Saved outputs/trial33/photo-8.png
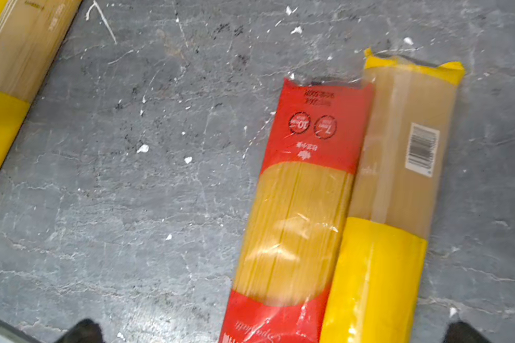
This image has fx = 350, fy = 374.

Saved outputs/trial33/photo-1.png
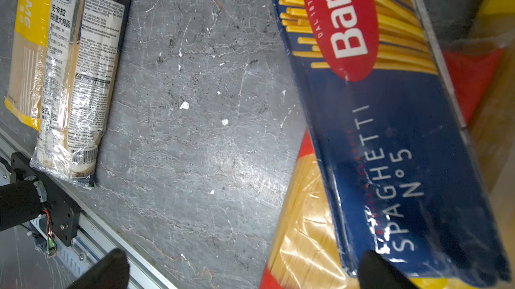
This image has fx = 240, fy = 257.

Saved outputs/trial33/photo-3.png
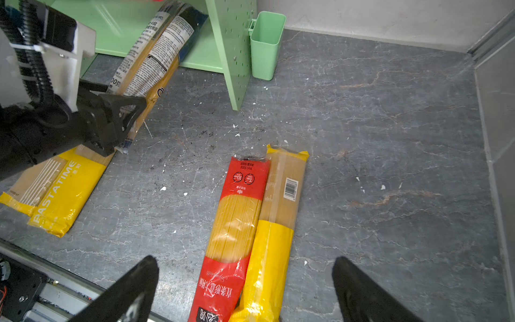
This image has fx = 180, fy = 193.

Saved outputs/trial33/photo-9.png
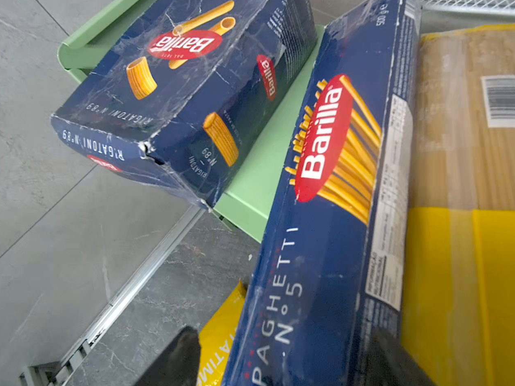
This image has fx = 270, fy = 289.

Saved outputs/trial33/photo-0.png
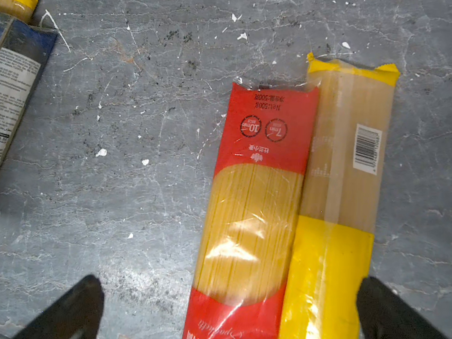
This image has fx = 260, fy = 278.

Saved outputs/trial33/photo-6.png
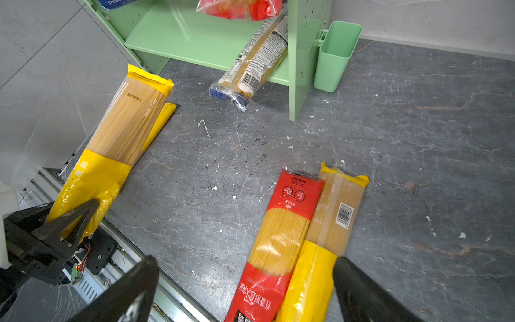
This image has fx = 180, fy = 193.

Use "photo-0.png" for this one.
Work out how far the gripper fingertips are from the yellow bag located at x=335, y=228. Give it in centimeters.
Around 14.2 cm, I'd say.
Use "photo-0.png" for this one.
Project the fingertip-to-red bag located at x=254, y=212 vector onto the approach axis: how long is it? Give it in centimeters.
Roughly 11.6 cm ahead of the tips.
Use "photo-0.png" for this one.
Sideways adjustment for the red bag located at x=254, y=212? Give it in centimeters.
Looks like 1.6 cm to the right.
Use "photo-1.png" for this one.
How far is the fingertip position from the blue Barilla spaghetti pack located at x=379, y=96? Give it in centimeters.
About 9.6 cm.
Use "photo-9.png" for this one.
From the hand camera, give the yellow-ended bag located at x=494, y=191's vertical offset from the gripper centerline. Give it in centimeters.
Estimate: 2.7 cm up.
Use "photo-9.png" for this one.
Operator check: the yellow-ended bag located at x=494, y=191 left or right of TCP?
The answer is right.
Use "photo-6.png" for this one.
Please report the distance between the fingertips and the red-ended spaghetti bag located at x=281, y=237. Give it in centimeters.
My estimate: 25.0 cm.
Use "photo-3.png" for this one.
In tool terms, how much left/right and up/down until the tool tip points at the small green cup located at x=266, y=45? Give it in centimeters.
Just 3.5 cm to the right and 12.2 cm up.
